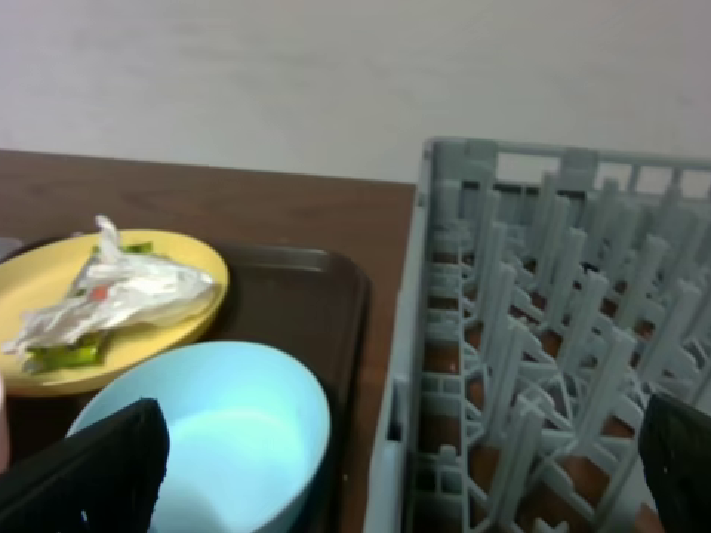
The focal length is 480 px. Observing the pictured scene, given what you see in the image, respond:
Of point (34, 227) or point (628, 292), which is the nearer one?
point (628, 292)

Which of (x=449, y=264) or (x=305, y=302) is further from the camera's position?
(x=449, y=264)

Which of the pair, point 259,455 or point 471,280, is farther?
point 471,280

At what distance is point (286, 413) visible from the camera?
0.270m

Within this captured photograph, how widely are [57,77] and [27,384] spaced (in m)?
0.449

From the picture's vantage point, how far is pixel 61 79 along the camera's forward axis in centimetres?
59.8

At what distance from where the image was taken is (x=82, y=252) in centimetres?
42.1

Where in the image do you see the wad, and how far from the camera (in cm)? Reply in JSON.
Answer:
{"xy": [111, 296], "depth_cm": 32.9}

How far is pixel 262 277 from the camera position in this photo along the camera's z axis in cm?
42.1

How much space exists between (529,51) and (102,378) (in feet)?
1.605

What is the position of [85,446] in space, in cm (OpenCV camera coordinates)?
(-4.1, 2.8, 7.7)

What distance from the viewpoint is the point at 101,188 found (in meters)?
0.566

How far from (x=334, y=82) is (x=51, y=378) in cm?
39.7

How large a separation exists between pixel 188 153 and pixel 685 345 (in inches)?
22.47

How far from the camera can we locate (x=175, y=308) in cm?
33.8

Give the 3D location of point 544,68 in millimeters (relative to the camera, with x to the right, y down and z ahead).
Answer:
(204, -214, 502)

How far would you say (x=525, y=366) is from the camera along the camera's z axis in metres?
0.315

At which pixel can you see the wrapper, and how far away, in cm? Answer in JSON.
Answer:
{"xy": [73, 353], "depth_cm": 32.3}

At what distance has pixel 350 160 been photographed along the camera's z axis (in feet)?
1.936
